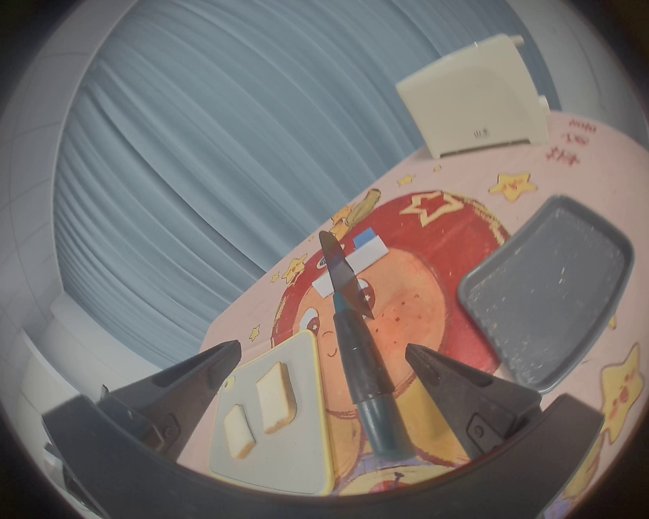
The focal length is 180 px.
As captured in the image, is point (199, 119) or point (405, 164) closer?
point (405, 164)

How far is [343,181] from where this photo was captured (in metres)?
0.849

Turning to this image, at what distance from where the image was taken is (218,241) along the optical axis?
94.3 centimetres

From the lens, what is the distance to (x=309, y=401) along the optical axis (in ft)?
0.500

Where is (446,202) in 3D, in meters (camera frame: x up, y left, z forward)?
(0.077, -0.167, 0.203)

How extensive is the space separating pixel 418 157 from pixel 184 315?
1915 mm

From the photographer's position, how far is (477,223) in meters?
0.152

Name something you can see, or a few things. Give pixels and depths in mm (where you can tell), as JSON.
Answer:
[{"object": "dark grey plate", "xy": [547, 297]}, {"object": "knife", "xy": [358, 351], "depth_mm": 102}]

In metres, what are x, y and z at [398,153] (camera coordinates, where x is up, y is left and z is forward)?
(0.551, -0.386, 0.788)

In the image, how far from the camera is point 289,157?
2.518 ft

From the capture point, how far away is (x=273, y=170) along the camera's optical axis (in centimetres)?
79.2

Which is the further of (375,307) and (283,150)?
(283,150)

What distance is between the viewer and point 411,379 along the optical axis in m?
0.114

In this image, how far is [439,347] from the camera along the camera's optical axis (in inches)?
4.53

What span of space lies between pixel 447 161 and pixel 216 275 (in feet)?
4.278

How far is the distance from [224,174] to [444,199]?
3.131 feet

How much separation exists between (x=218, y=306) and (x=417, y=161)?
154.2 cm

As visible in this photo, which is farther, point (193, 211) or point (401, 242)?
point (193, 211)
